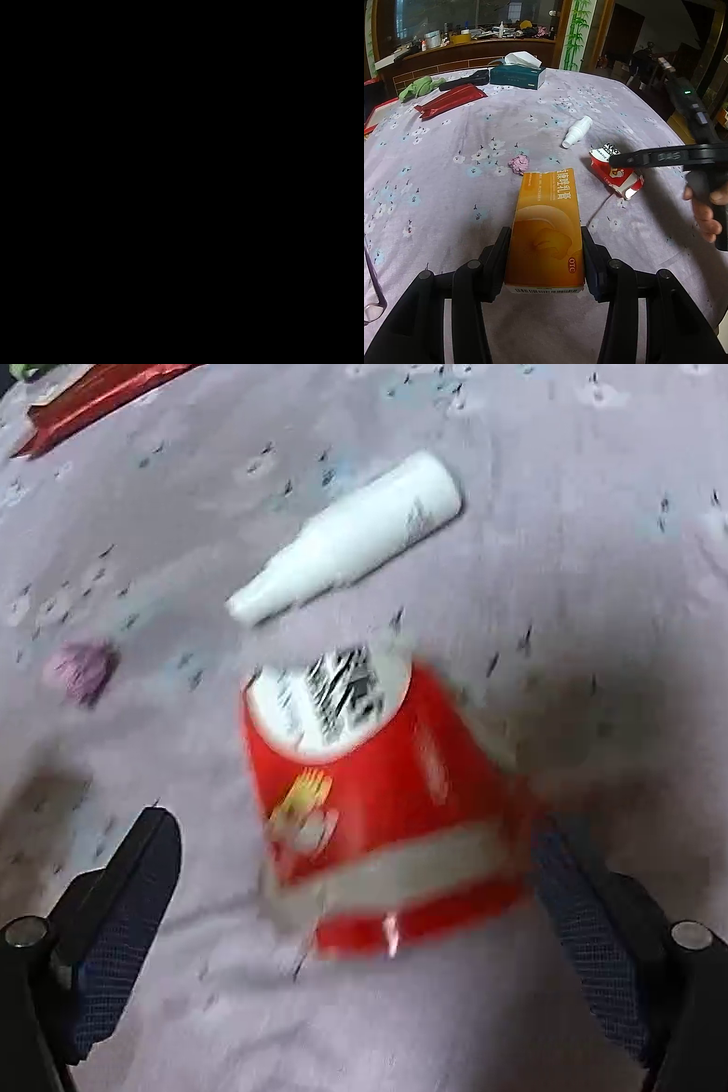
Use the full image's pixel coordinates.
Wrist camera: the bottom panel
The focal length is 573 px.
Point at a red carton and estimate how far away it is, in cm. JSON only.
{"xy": [376, 814], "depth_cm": 15.4}
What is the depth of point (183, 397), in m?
0.351
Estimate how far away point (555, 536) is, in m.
0.210
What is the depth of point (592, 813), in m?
0.160
